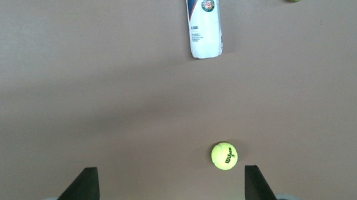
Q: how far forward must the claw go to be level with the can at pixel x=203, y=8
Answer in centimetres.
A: 38.7 centimetres
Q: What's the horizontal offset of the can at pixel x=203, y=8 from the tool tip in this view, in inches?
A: right by 1.8 inches
